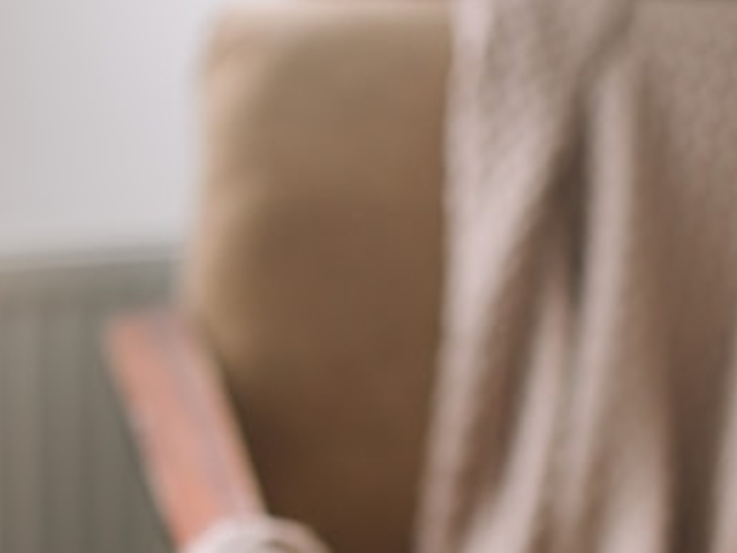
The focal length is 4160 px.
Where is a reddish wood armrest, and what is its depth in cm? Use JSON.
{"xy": [179, 421], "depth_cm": 266.8}
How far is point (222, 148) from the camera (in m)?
2.80
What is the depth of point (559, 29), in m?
2.80
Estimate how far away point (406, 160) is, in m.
2.80
